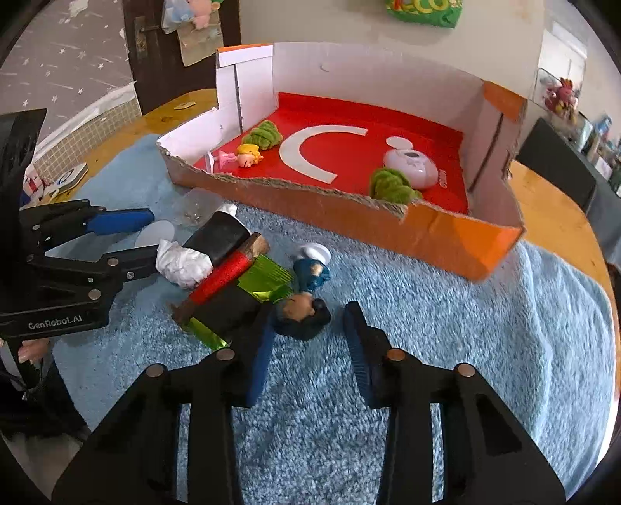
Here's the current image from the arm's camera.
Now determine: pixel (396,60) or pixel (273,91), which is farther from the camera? Pixel (273,91).
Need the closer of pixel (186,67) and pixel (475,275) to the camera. Pixel (475,275).
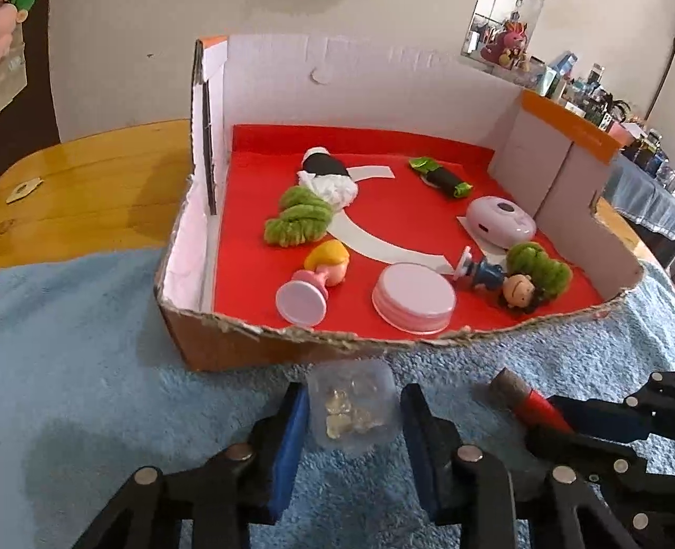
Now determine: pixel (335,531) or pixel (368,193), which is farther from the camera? Pixel (368,193).
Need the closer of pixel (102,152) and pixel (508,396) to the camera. Pixel (508,396).
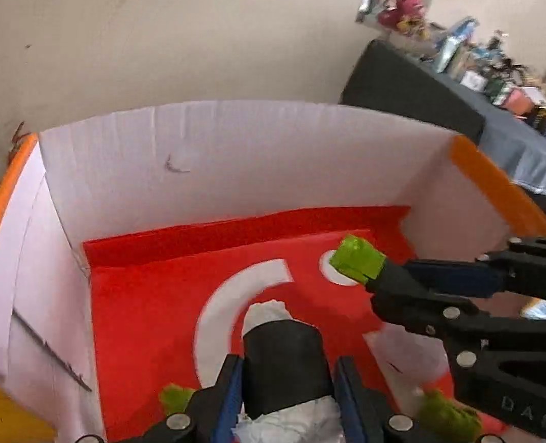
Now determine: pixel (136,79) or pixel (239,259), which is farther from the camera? Pixel (136,79).
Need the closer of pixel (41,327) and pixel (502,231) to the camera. Pixel (41,327).
